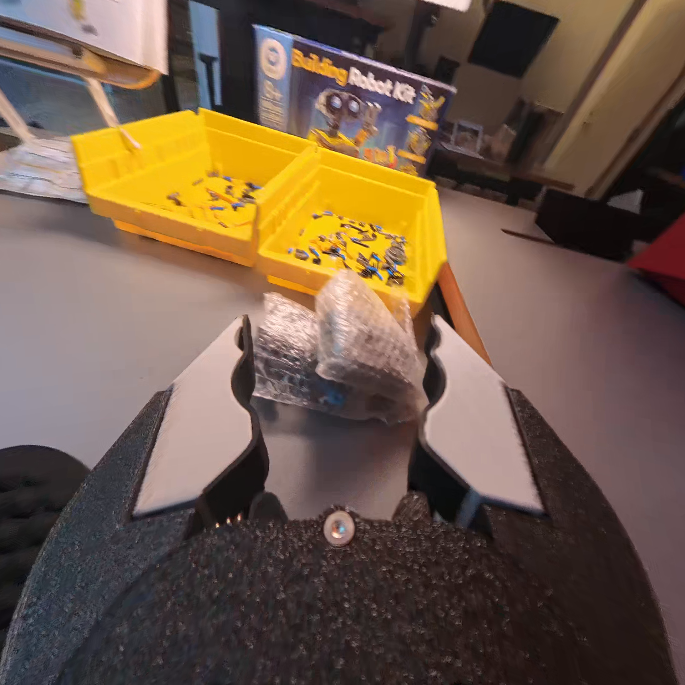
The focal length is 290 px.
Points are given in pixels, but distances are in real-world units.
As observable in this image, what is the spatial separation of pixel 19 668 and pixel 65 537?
0.058 feet

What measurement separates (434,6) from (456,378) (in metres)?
0.58

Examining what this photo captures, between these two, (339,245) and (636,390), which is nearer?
(636,390)

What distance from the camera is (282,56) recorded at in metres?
0.45

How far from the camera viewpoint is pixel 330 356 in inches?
8.44

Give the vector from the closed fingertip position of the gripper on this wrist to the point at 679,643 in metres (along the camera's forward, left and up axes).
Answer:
(0.021, -0.204, -0.196)

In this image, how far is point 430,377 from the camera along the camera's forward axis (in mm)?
105

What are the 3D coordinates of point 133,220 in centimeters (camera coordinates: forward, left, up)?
(35.4, 25.8, 15.0)

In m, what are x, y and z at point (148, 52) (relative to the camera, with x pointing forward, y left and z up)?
(0.328, 0.222, 0.332)

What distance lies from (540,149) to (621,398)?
5.975 ft

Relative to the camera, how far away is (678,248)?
464 mm

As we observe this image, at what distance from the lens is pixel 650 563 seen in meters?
0.20

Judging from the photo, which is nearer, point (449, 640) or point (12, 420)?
point (449, 640)

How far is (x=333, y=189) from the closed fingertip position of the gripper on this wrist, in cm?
46.4

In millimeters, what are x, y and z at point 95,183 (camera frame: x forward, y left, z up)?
(347, 298, 192)

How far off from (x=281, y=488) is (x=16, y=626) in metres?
0.14

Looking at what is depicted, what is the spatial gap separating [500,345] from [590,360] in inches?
4.22

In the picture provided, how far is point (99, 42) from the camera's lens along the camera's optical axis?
11.94 inches

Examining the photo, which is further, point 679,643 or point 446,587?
point 679,643

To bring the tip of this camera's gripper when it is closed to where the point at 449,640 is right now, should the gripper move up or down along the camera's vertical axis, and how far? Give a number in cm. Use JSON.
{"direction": "down", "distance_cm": 5.6}

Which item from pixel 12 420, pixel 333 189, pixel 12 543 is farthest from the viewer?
pixel 333 189

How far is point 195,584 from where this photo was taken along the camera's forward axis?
45mm

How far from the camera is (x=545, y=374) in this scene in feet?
0.98

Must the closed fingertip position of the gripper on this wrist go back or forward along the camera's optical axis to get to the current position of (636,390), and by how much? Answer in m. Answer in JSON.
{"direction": "forward", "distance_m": 0.155}

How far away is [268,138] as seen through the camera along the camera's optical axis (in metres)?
0.52

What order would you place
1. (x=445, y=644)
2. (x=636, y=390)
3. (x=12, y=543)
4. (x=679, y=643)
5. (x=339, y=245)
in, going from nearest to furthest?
(x=445, y=644), (x=12, y=543), (x=679, y=643), (x=636, y=390), (x=339, y=245)

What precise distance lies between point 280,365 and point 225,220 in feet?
0.97
